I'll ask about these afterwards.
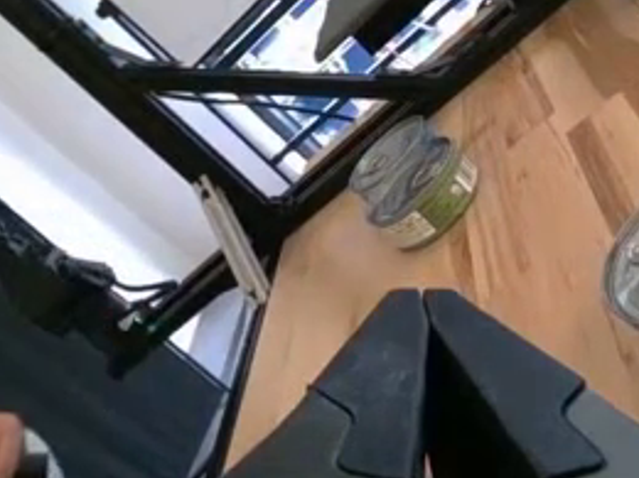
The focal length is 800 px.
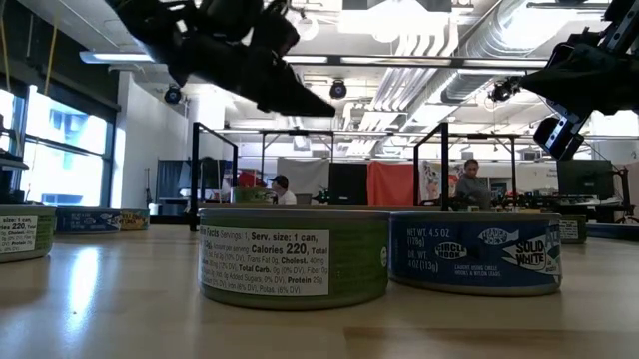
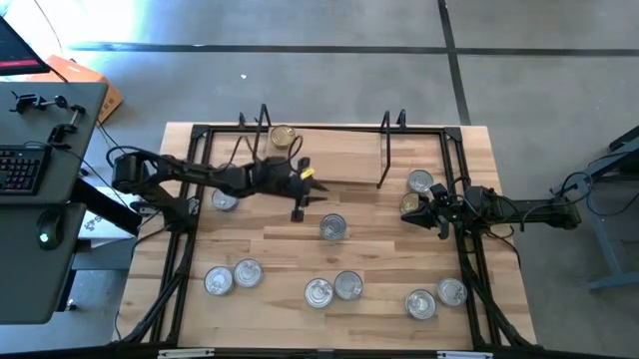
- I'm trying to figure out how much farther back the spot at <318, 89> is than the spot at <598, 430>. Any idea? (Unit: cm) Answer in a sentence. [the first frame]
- My estimate is 69.2 cm.
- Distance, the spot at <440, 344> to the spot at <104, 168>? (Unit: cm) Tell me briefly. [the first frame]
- Somewhere around 284.5 cm.
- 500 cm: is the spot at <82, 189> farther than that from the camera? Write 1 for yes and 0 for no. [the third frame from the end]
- 0
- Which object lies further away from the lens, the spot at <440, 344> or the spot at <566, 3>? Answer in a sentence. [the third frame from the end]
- The spot at <566, 3> is deeper.
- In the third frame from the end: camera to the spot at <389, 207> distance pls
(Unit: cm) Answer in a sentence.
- The camera is 58.3 cm from the spot at <389, 207>.
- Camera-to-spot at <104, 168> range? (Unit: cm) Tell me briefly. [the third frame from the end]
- Somewhere near 281.7 cm.
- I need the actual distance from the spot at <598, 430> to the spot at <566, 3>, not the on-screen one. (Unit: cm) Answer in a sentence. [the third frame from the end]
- It comes to 68.9 cm.
